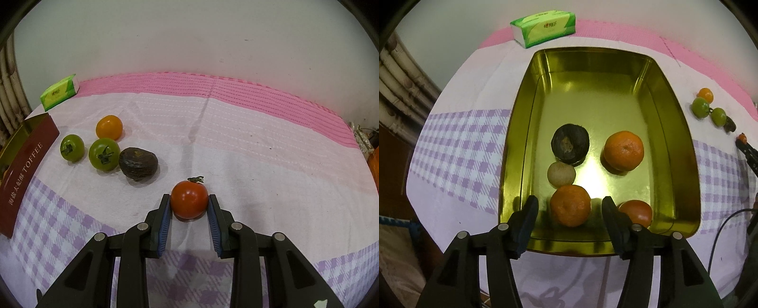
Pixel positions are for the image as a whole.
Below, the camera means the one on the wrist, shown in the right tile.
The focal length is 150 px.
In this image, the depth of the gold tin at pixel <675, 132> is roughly 13.3 centimeters.
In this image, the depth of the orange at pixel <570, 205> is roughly 11.4 centimeters.
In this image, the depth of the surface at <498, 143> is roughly 16.9 centimeters.
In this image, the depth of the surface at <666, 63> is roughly 21.4 centimeters.
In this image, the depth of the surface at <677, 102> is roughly 12.2 centimeters.
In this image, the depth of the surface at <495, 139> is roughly 17.0 centimeters.
